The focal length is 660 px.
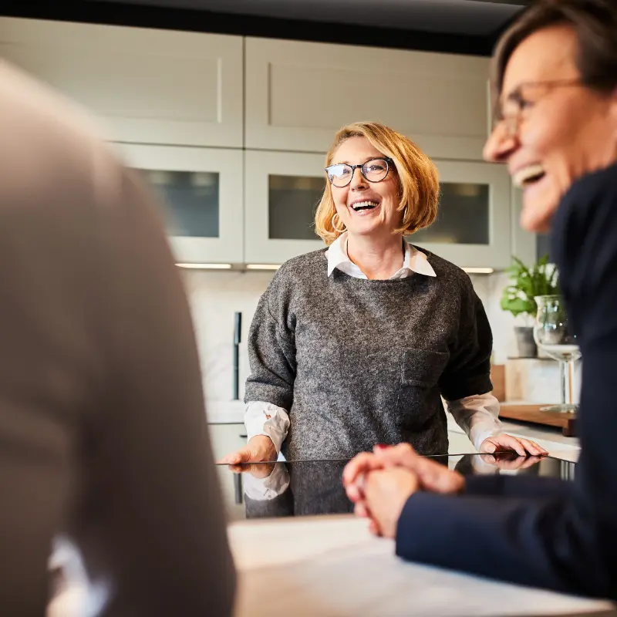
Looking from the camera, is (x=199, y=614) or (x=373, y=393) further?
(x=373, y=393)

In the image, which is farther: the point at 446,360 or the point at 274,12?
the point at 274,12

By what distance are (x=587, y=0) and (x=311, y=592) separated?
0.60 meters

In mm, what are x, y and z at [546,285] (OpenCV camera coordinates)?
(839, -80, 2316)

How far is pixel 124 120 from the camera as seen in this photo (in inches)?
97.6

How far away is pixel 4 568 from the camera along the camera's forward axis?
299 millimetres

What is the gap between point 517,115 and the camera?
66 centimetres

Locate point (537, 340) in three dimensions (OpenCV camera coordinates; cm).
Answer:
(70, 10, 200)

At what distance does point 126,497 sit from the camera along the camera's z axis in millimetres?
345

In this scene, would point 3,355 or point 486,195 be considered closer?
point 3,355

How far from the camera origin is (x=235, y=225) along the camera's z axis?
258 centimetres

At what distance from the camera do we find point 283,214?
265 centimetres

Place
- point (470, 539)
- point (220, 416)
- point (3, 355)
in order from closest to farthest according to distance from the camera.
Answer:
point (3, 355) → point (470, 539) → point (220, 416)

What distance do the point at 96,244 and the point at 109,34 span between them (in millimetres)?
2471

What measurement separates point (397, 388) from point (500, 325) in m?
1.94

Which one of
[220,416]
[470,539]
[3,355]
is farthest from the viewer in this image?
[220,416]

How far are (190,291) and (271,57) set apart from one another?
245cm

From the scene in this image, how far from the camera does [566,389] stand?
236 cm

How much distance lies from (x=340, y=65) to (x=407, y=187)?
53.3 inches

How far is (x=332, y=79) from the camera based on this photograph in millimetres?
2652

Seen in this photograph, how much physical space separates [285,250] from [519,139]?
1999mm

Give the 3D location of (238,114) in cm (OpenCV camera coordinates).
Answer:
(-27, -76, 258)

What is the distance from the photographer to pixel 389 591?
49 centimetres
